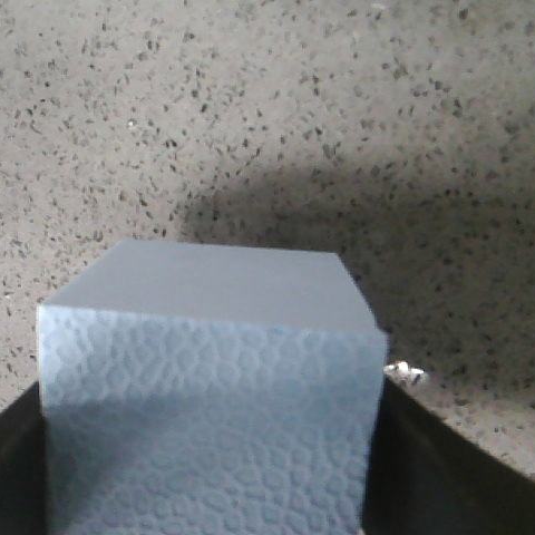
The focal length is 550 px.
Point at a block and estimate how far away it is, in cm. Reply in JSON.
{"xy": [213, 372], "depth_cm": 9.5}
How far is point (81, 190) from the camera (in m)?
0.18
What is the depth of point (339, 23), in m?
0.15
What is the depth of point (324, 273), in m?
0.13
